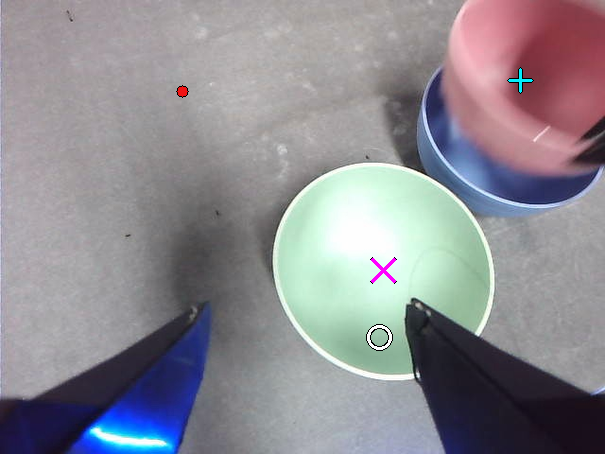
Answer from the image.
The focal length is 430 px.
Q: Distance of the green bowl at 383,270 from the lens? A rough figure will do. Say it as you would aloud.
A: Thirty-six centimetres
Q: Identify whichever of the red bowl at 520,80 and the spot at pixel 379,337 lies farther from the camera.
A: The red bowl at 520,80
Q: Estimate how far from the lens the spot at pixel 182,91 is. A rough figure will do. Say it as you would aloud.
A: Forty-two centimetres
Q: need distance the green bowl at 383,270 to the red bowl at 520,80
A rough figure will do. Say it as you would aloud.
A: Twenty centimetres
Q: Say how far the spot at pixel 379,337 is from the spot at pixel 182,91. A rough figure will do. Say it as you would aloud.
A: Twenty-nine centimetres
